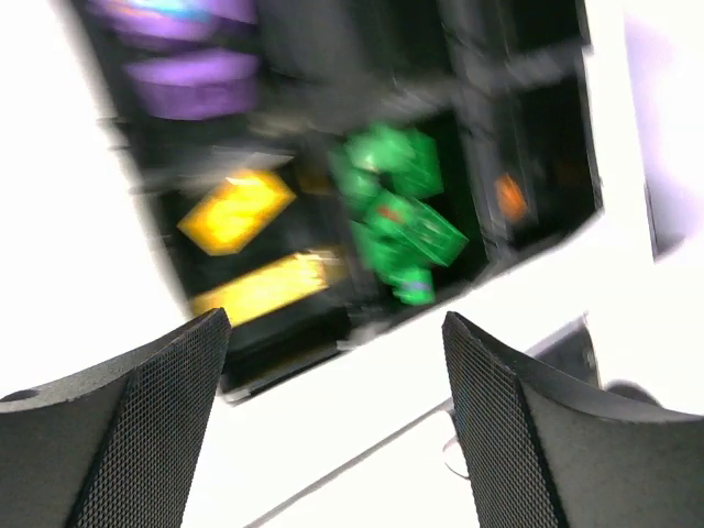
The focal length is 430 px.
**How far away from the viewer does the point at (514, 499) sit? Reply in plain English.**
The point at (514, 499) has a depth from the camera of 8.2 centimetres.

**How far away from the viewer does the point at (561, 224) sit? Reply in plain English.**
The point at (561, 224) has a depth from the camera of 43.1 centimetres.

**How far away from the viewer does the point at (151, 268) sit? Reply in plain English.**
The point at (151, 268) has a depth from the camera of 32.5 centimetres.

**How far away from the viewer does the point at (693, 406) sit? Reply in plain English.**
The point at (693, 406) has a depth from the camera of 62.2 centimetres.

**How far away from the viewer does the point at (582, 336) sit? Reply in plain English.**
The point at (582, 336) has a depth from the camera of 51.2 centimetres.

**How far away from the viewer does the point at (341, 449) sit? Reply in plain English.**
The point at (341, 449) has a depth from the camera of 41.5 centimetres.

